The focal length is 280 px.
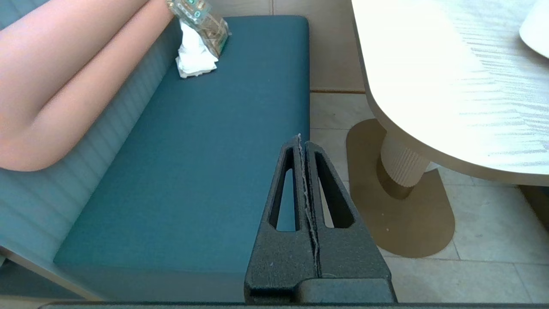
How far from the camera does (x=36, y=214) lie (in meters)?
0.57

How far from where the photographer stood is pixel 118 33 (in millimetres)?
719

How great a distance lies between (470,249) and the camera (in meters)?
1.03

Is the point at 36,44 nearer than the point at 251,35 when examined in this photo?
Yes

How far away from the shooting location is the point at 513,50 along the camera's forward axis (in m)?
0.48

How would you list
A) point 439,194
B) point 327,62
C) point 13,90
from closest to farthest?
point 13,90 → point 439,194 → point 327,62

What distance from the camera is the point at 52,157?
540mm

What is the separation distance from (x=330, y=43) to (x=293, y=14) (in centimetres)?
24.8

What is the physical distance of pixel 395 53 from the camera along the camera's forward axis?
1.574 ft

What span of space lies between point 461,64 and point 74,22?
29.59 inches

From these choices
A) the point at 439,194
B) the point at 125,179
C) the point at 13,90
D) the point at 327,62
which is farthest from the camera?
the point at 327,62

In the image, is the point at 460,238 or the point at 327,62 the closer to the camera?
the point at 460,238

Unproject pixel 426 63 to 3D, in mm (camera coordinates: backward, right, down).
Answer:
(-455, 250, -150)

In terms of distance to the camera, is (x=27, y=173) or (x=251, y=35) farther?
(x=251, y=35)

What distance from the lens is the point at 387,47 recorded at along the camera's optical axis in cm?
49.4

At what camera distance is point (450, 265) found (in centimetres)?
99.6

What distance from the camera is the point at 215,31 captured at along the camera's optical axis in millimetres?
1077

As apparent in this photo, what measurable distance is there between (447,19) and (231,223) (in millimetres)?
626

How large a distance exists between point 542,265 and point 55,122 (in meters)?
1.54

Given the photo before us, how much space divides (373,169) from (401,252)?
0.39m

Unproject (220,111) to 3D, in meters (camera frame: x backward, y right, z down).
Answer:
(-0.870, -0.171, -0.135)

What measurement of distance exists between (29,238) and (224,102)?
59.0 centimetres

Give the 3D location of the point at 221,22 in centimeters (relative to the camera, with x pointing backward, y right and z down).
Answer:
(-112.1, -21.7, -53.7)
